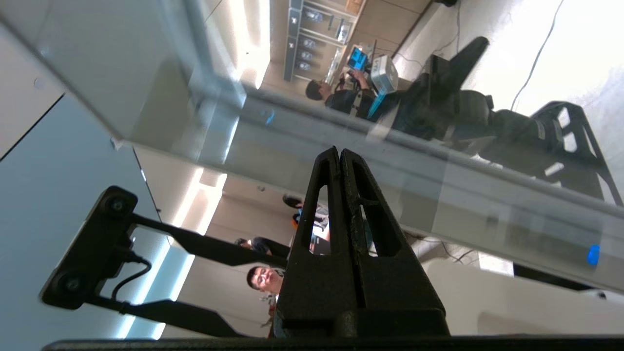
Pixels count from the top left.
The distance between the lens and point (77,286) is 27 centimeters.
